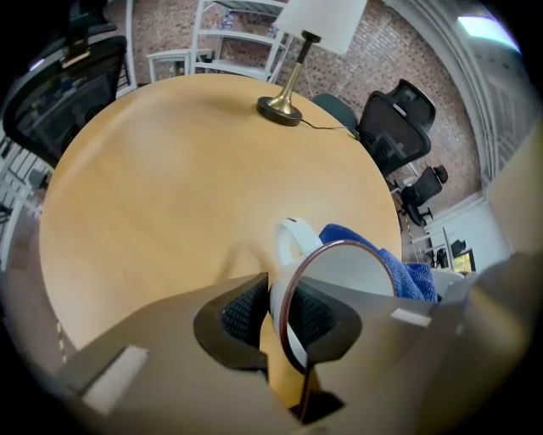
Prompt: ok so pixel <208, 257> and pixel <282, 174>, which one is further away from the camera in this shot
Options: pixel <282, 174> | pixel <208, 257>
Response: pixel <282, 174>

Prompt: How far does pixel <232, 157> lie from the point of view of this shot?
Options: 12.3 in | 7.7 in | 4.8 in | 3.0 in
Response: 7.7 in

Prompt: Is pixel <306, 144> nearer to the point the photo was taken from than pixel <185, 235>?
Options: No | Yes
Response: No

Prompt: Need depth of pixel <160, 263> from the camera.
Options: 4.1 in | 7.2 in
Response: 4.1 in

